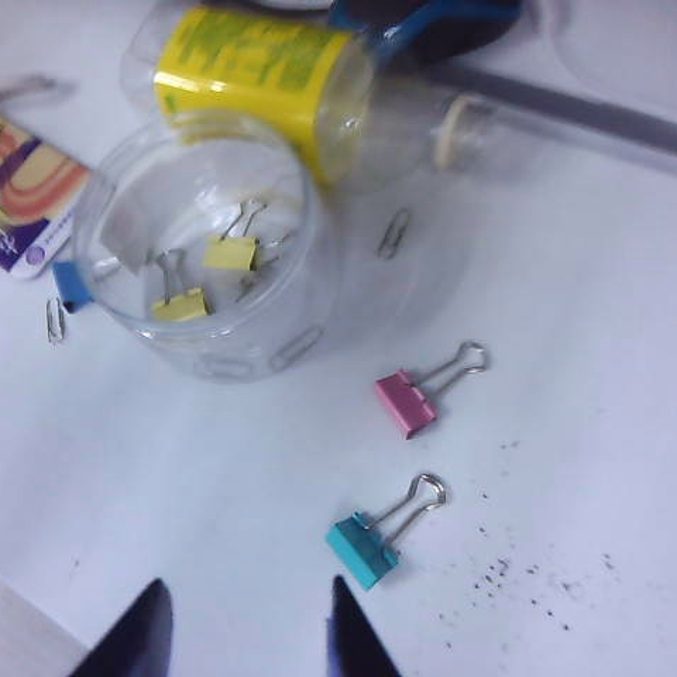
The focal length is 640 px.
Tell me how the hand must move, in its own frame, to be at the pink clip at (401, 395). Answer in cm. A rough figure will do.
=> The TCP reaches the pink clip at (401, 395) after a tool-frame translation of 4 centimetres to the right, 8 centimetres down and 15 centimetres forward.
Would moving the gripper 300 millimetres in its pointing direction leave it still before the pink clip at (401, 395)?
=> no
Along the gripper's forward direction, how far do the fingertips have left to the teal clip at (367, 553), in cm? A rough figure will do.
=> Close to 10 centimetres.
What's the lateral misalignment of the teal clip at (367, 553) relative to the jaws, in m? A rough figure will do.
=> Maybe 0.03 metres to the right.
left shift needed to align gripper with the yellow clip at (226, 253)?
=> yes
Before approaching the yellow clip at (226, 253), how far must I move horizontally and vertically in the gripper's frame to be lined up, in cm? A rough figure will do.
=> To line the gripper up with the yellow clip at (226, 253) in its own frame, it should move 4 centimetres to the left and 4 centimetres down.
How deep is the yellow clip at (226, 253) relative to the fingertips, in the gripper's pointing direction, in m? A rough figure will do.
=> Close to 0.22 metres.
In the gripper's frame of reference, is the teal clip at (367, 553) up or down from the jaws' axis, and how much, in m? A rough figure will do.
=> For the arm to point straight at the teal clip at (367, 553), its up/down shift in the gripper's own frame is 0.12 metres down.
